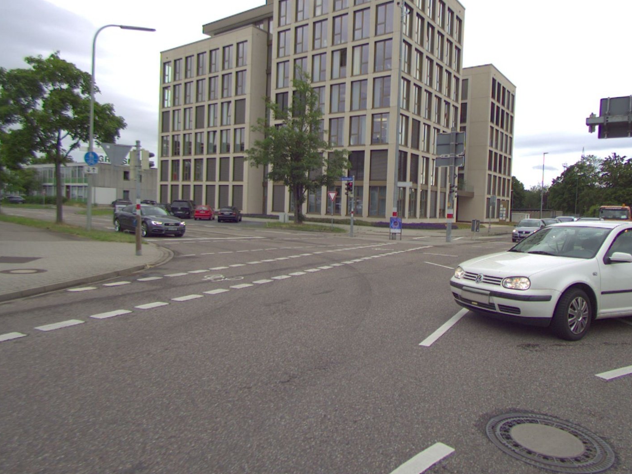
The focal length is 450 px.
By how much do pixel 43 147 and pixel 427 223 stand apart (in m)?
31.1

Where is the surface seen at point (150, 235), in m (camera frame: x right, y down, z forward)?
(-7.52, -0.08, 20.61)

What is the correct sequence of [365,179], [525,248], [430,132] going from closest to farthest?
1. [525,248]
2. [365,179]
3. [430,132]

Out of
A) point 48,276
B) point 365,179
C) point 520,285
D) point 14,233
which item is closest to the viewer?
point 520,285

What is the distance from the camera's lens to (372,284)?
29.4 feet

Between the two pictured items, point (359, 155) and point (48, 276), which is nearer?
point (48, 276)

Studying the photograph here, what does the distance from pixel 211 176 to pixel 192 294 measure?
54915mm

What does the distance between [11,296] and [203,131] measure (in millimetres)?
56439

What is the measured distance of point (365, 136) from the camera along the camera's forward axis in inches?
1766

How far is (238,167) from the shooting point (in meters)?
57.0

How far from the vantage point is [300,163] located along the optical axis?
3330 centimetres

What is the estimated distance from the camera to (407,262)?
12782 millimetres

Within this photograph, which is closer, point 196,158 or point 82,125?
point 82,125

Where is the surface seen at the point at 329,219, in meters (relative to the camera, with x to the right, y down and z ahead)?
(1.40, -1.67, 43.98)

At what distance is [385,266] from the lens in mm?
12064

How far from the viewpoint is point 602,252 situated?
18.5 ft

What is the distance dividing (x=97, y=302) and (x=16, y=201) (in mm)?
85810

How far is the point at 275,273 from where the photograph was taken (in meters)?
10.1

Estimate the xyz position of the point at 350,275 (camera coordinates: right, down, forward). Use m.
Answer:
(0.79, 0.83, 10.17)

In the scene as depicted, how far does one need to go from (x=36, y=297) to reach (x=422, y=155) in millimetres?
44380

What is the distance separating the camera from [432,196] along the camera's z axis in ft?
166

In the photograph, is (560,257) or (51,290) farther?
(51,290)

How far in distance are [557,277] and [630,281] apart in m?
1.17
